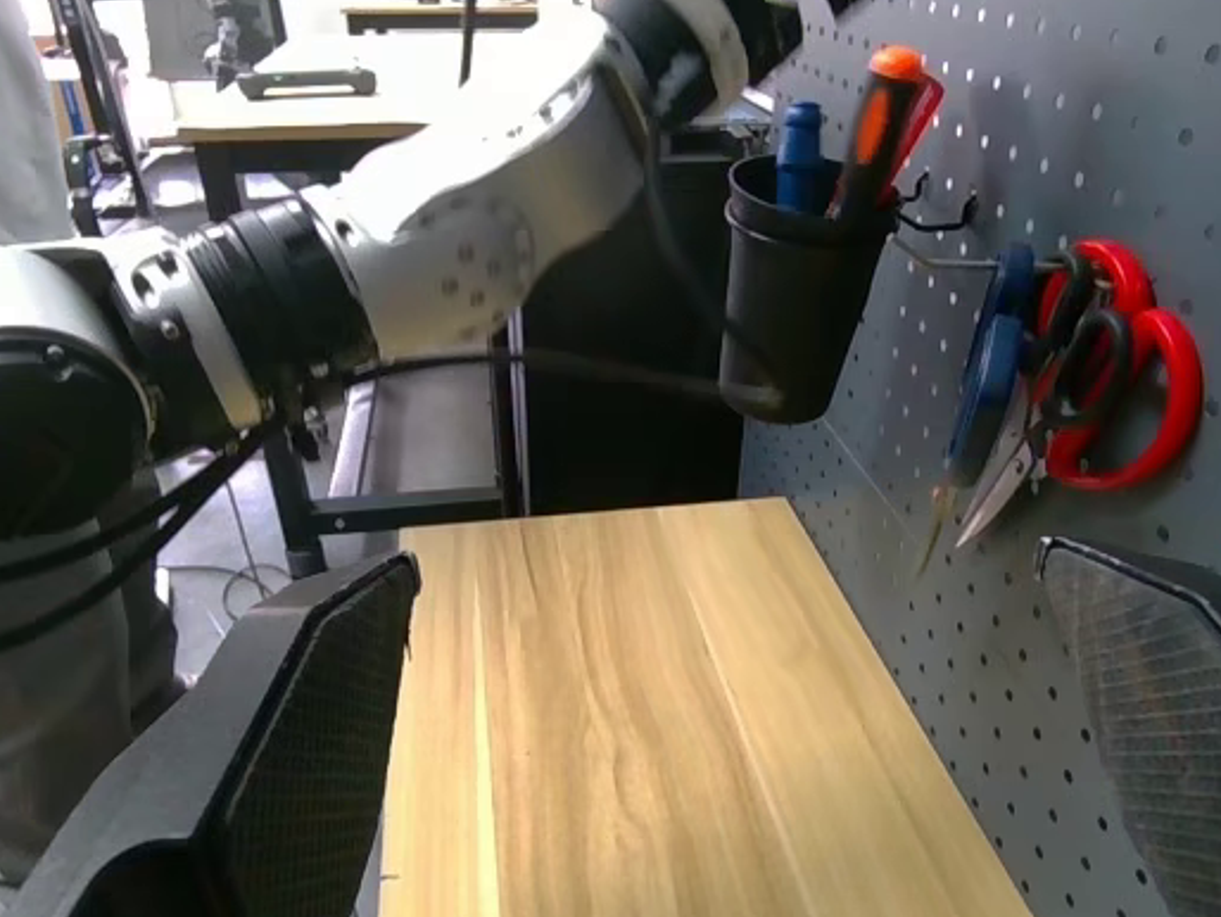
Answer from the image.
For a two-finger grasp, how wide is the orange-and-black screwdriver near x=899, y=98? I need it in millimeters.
26
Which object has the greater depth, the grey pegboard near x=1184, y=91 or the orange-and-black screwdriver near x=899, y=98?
orange-and-black screwdriver
